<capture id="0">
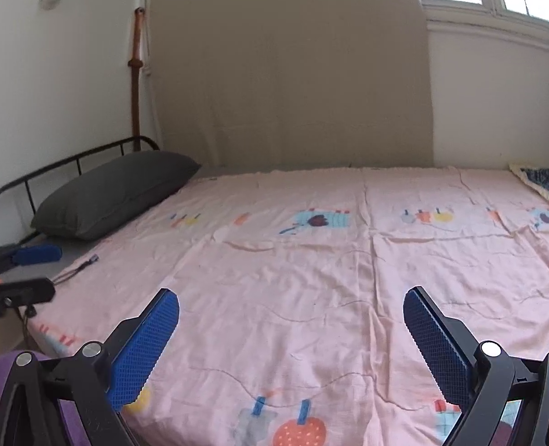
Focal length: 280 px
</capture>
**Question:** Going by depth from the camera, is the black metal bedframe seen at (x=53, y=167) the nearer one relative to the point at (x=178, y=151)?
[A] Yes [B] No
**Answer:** A

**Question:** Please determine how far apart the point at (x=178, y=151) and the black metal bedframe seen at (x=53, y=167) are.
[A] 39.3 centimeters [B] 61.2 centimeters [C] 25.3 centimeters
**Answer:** B

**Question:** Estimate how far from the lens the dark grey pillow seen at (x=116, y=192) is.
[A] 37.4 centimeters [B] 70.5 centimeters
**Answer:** B

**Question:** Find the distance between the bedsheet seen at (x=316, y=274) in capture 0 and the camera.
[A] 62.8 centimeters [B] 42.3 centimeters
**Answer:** B

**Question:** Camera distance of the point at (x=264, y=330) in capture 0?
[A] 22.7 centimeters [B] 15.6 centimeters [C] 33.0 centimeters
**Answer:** C

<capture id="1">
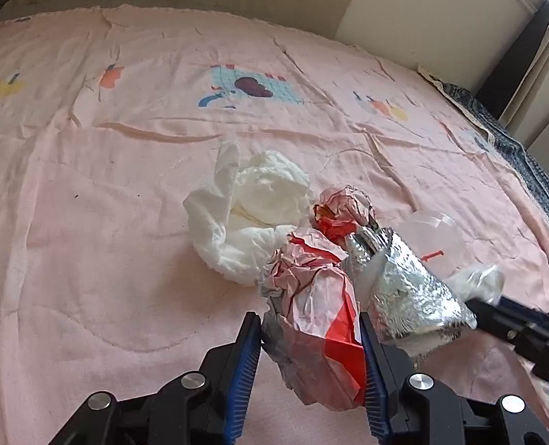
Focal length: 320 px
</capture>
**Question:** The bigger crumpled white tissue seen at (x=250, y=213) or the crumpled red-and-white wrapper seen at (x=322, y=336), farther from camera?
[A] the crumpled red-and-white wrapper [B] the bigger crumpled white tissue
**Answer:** B

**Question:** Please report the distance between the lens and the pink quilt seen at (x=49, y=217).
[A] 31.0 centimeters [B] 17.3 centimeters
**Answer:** B

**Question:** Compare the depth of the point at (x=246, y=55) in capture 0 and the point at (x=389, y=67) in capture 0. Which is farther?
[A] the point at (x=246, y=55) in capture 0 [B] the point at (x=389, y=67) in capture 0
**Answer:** A

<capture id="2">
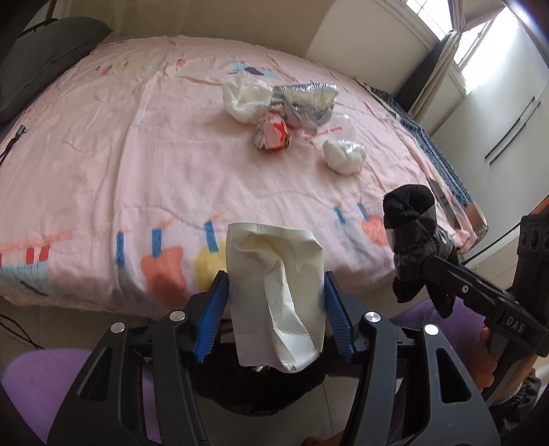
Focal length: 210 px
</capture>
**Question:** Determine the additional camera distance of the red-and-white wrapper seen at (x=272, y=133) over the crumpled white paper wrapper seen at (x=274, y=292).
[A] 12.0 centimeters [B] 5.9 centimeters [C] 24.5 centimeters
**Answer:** A

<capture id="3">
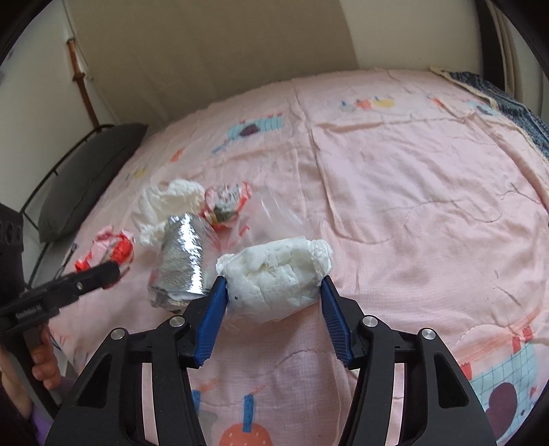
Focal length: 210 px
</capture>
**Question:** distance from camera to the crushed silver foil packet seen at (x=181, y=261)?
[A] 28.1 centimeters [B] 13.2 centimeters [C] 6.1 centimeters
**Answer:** B

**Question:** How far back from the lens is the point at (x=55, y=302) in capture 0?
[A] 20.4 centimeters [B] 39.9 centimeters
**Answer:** B

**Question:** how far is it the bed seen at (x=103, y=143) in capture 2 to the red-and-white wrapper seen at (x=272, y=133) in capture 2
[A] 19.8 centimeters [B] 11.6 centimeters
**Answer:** A

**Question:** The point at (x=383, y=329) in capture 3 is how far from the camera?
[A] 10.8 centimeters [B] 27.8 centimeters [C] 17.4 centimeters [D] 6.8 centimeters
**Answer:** D

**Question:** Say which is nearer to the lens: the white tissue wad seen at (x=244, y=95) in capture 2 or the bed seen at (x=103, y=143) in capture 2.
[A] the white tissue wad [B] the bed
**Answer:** B

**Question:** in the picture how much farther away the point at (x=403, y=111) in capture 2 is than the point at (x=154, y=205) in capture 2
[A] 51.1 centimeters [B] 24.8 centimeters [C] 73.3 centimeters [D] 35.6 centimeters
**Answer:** C

